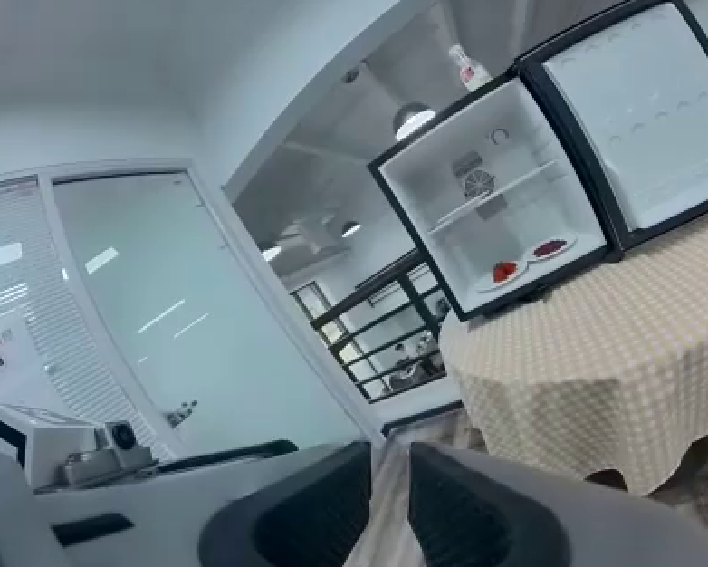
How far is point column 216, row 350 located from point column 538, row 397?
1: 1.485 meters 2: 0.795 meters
1
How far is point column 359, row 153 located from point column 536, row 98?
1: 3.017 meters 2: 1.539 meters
1
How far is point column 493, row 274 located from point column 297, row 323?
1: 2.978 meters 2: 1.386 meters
2
